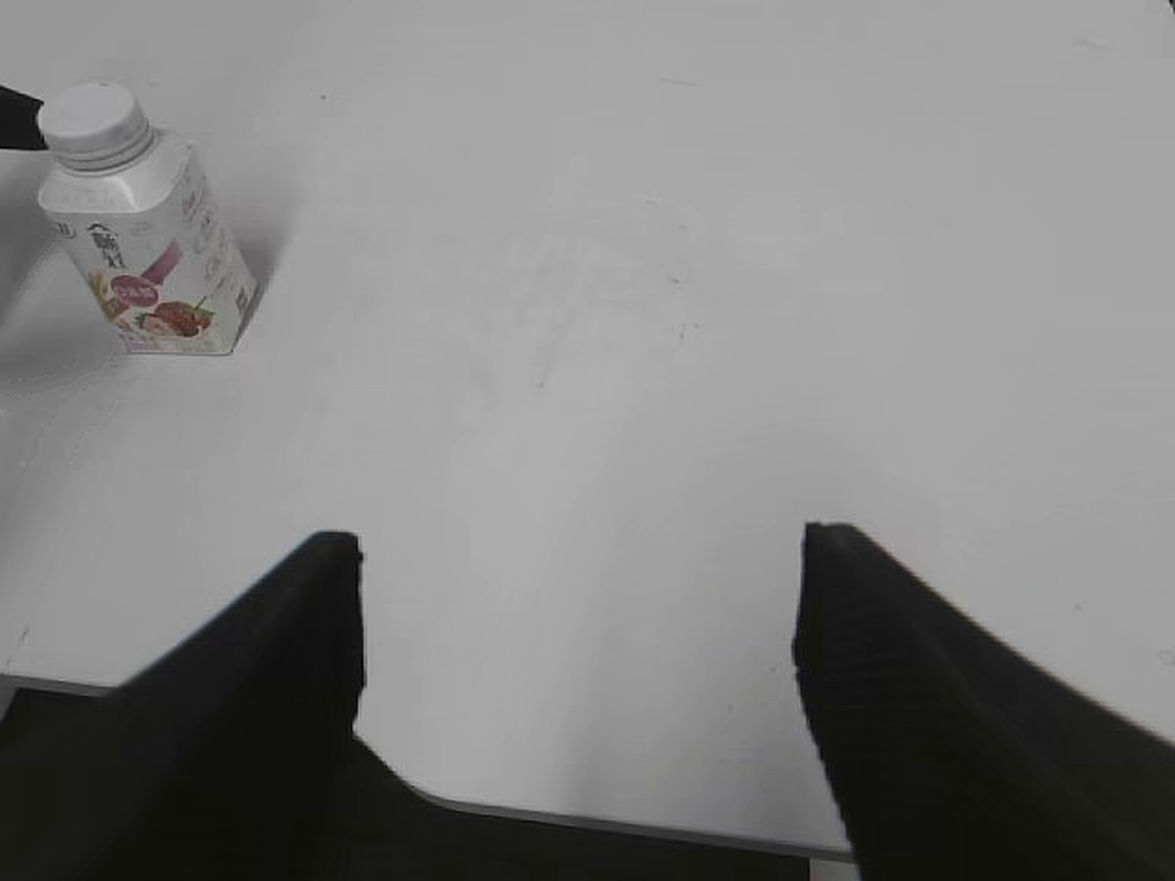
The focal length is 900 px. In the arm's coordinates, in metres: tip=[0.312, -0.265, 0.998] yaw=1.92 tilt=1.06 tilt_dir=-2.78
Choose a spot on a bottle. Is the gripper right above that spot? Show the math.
Bottle: pixel (147, 232)
Spot straight below the gripper: (591, 879)
Error right in the image ≈ -0.184 m
Error up in the image ≈ 0.238 m
Image right, in the arm's axes = (cos(yaw), sin(yaw)) = (cos(1.92), sin(1.92)) = (-0.342, 0.940)
Image up, in the arm's axes = (-sin(yaw), cos(yaw)) = (-0.940, -0.342)
Move = error right × image right + error up × image up = -0.184 × (-0.342, 0.940) + 0.238 × (-0.940, -0.342) = (-0.161, -0.254) m
Goal = tip + move = (0.312, -0.265) + (-0.161, -0.254) = (0.151, -0.519) m
Distance to move = √((-0.161)² + (-0.254)²) = 0.301 m
Lined up (within 0.02 m)? 0.301 ≥ 0.02, so no
